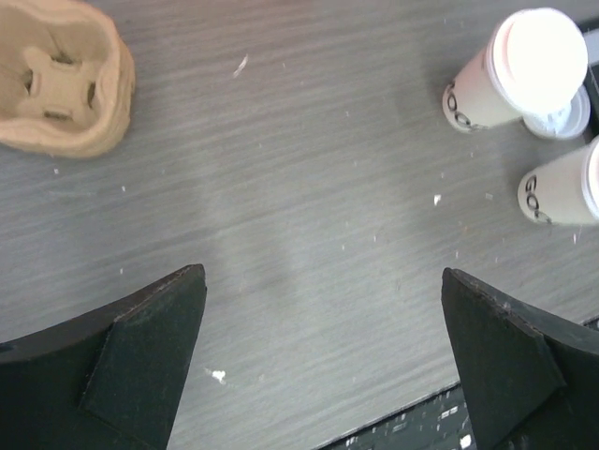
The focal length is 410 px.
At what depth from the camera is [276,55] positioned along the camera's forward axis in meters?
0.408

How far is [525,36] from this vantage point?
1.064ft

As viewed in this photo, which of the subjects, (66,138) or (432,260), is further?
(432,260)

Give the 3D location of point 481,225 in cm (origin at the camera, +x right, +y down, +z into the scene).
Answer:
(20.2, 0.0, 43.3)

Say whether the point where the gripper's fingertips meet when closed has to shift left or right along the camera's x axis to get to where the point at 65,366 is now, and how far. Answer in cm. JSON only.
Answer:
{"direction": "left", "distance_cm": 5.0}

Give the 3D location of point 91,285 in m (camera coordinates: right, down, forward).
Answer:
(-0.180, 0.053, 0.364)

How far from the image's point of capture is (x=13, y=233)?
357mm

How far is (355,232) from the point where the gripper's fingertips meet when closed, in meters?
0.263

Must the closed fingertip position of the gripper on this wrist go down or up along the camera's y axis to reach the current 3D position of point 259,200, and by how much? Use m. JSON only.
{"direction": "up", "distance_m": 0.043}

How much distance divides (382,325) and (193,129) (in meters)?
0.266

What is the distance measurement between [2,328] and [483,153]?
19.30 inches

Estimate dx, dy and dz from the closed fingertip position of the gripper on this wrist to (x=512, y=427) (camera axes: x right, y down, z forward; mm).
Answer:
(41, 28, -59)

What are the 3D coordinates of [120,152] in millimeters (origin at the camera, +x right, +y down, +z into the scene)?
(-161, -65, 376)

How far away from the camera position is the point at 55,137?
29.6 cm

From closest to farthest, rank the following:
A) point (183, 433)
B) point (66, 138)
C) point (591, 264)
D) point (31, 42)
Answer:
point (66, 138)
point (31, 42)
point (183, 433)
point (591, 264)

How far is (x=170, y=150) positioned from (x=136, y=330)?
0.310 meters

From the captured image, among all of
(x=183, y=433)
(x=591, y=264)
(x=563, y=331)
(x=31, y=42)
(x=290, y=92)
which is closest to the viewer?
(x=563, y=331)

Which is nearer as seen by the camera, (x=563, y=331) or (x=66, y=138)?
(x=563, y=331)

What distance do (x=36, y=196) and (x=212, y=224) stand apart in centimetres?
14.9

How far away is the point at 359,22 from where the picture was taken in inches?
16.77

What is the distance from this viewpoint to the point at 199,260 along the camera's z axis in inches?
14.98

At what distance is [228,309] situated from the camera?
381 mm

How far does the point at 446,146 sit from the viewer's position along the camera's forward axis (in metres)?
0.433

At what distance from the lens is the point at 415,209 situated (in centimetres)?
42.1

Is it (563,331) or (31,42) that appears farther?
(31,42)

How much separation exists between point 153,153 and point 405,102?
261 mm

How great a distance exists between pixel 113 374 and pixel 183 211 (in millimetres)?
302
